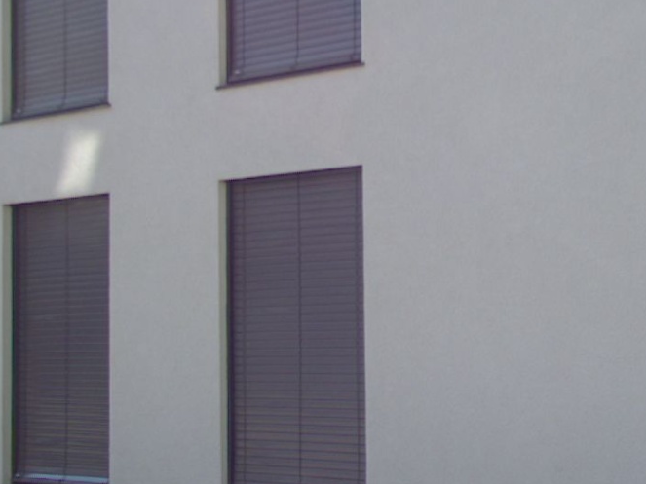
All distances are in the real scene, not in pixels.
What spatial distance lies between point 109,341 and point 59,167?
4.60 ft

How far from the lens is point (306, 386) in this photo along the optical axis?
652 cm

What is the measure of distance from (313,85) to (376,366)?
187cm

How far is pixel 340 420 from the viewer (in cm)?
624

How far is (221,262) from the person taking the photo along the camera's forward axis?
6.92m

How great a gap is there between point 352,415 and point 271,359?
2.46 feet

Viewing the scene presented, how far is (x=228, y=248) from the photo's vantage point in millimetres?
6943

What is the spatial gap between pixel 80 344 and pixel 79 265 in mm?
603

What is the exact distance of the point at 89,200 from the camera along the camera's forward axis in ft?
25.5

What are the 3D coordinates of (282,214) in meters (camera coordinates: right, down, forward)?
(-0.27, -0.18, 6.77)

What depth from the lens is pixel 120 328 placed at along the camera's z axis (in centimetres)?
735

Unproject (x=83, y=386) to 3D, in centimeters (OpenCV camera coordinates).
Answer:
(-181, 109, 764)

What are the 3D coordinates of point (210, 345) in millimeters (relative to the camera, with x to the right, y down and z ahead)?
(-762, 706, 6889)

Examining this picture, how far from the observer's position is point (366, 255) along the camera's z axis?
245 inches

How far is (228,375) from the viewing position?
6.88 metres

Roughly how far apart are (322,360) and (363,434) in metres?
0.57

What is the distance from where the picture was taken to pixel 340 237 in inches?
252
